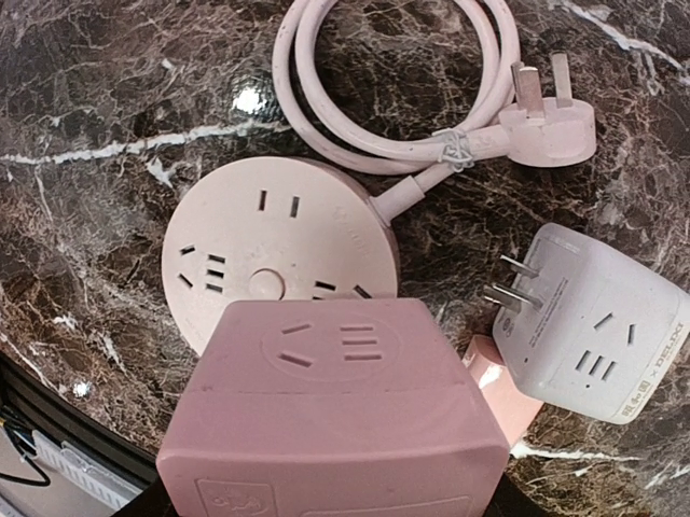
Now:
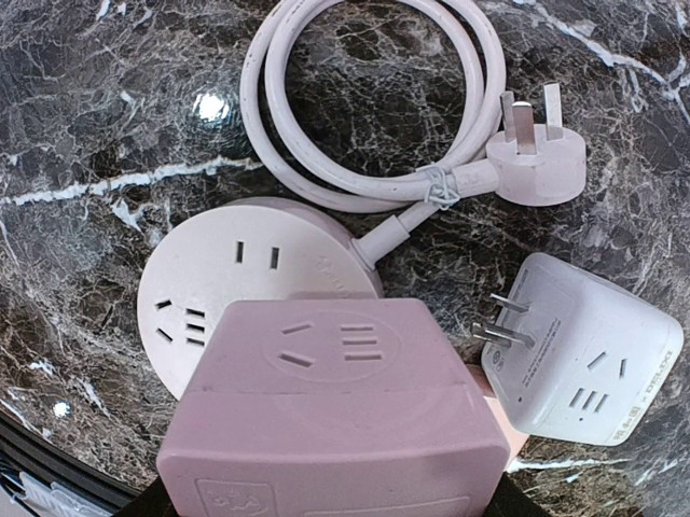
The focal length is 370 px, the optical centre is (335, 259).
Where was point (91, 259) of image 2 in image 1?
[122, 214]
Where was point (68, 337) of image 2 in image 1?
[93, 291]
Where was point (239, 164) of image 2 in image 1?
[269, 126]
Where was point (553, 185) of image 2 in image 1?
[561, 146]
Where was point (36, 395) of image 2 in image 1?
[56, 350]
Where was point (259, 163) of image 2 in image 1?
[287, 126]
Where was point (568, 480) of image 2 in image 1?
[577, 474]
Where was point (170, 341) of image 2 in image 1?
[190, 287]
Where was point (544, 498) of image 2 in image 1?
[551, 490]
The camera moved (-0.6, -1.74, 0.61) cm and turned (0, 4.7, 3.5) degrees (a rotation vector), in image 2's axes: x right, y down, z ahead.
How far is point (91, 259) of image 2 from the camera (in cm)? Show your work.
Same point in image 1: (122, 214)
Lens distortion: too large to triangulate
Estimated depth ≈ 16.4 cm
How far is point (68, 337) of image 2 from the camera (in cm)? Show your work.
Same point in image 1: (93, 291)
Lens distortion: too large to triangulate
Estimated depth ≈ 17.9 cm
